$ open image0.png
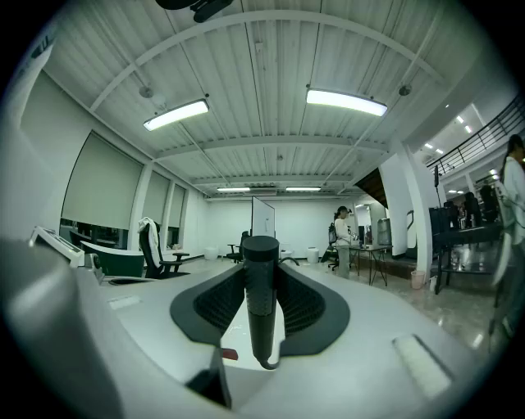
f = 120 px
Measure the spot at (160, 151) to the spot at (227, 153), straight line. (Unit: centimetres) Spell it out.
one hundred seventy centimetres
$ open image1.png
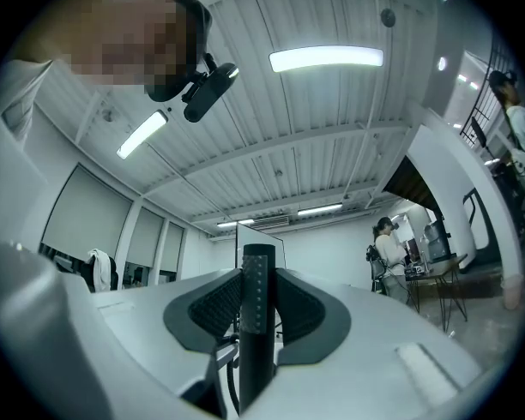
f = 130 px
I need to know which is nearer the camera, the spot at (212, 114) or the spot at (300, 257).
the spot at (212, 114)
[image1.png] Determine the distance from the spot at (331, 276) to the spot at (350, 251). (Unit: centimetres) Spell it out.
ninety-five centimetres
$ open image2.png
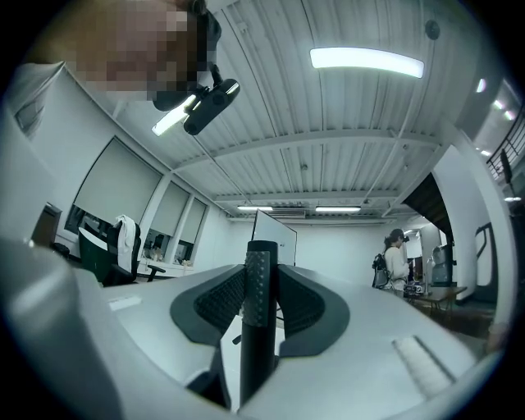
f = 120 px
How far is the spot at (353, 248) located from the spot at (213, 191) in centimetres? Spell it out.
four hundred seventy-three centimetres
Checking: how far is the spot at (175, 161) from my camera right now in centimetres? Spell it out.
two hundred sixty-three centimetres
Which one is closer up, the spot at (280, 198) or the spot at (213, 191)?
the spot at (280, 198)
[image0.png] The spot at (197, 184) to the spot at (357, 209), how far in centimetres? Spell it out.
six hundred eighty centimetres
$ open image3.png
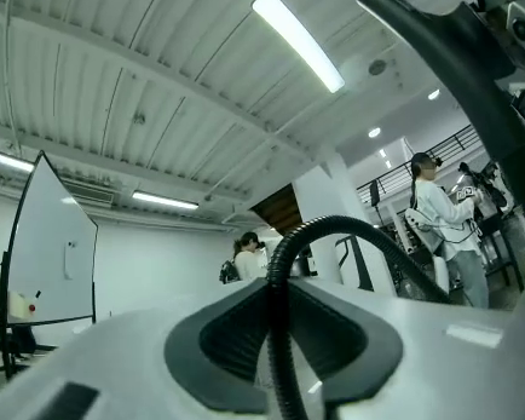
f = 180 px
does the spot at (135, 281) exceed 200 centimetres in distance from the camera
yep
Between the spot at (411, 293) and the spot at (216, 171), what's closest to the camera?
the spot at (411, 293)
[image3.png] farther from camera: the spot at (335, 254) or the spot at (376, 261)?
the spot at (335, 254)
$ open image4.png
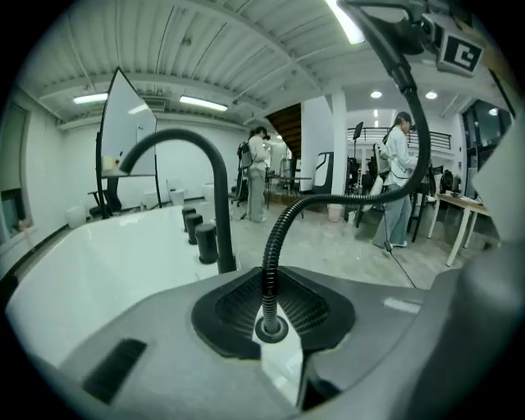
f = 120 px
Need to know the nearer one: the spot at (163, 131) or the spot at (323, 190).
the spot at (163, 131)
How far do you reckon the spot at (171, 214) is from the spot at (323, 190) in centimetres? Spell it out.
two hundred eighty-five centimetres
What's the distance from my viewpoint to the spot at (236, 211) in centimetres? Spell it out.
two hundred fifty-two centimetres
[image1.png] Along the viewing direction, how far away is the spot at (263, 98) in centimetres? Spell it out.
one hundred twenty-four centimetres
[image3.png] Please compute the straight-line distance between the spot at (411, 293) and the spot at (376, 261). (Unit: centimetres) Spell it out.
sixty-four centimetres
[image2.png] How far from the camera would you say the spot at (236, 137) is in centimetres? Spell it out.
one hundred eighty-nine centimetres
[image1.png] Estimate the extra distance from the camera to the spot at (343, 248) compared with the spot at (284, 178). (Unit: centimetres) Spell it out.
ninety-seven centimetres
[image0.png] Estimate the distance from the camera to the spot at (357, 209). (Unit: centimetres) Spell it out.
four hundred ninety-four centimetres
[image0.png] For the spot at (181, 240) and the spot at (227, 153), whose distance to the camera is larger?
the spot at (181, 240)
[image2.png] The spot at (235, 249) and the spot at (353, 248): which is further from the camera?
the spot at (235, 249)
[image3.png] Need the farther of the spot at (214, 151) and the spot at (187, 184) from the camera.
the spot at (187, 184)
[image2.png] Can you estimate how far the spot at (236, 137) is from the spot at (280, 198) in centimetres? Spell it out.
one hundred eighty-three centimetres
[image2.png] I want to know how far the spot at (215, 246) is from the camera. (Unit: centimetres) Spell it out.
four hundred twenty centimetres
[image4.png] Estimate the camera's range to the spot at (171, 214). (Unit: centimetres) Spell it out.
fifty-eight centimetres
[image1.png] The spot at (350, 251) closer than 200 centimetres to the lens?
nope
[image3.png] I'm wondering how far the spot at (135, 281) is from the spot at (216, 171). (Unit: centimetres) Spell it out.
two hundred sixty centimetres
